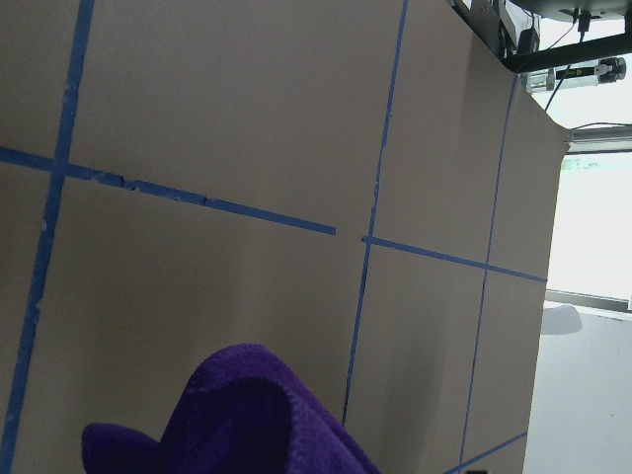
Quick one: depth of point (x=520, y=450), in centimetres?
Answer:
Looks like 117 centimetres.
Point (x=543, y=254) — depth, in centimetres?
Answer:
120 centimetres.
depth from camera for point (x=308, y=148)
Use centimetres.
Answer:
Depth: 53 centimetres.
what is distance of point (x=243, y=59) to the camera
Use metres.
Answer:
Depth: 0.46 metres.
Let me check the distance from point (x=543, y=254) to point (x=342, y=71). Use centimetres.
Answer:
Best guess: 88 centimetres.
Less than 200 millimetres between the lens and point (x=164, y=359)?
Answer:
no
